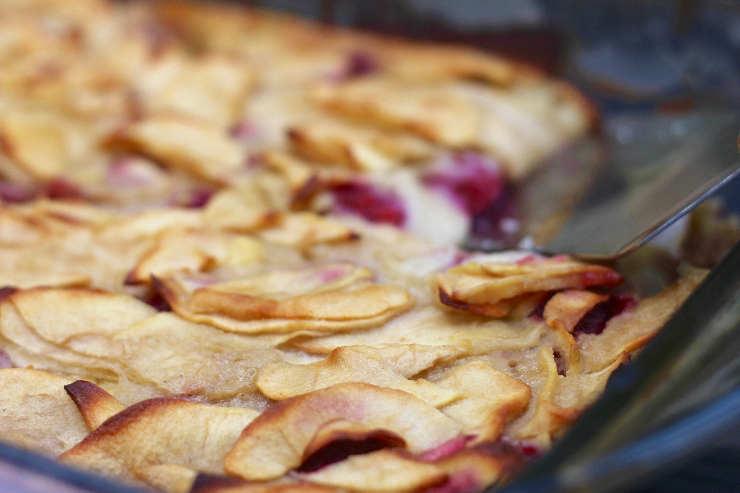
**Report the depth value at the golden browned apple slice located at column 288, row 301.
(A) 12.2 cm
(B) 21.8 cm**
B

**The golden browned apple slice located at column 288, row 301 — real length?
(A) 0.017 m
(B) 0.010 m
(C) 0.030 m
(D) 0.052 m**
D

